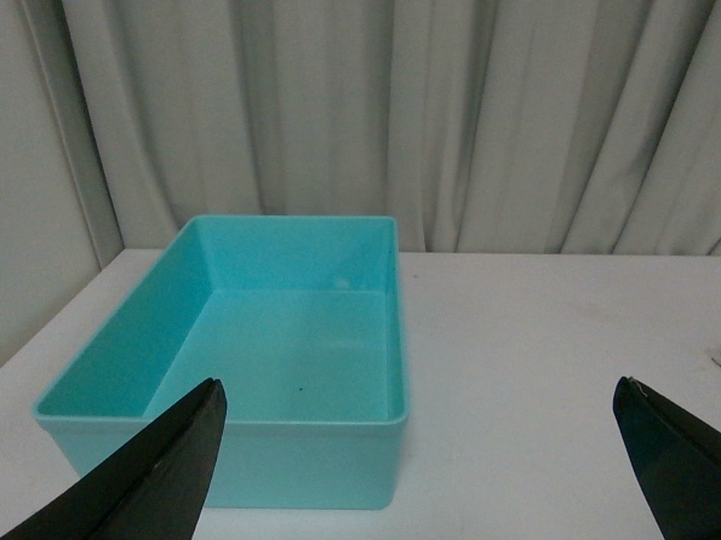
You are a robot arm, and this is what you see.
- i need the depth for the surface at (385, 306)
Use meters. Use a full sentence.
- The surface at (385, 306) lies at roughly 0.58 metres from the camera.
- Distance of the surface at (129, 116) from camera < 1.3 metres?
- yep
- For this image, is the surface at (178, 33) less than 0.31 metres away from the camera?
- nope
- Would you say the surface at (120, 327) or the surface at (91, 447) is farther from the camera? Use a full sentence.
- In this photo, of the surface at (120, 327) and the surface at (91, 447), the more distant one is the surface at (120, 327).
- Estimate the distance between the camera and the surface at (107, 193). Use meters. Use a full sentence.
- The surface at (107, 193) lies at roughly 0.65 metres from the camera.
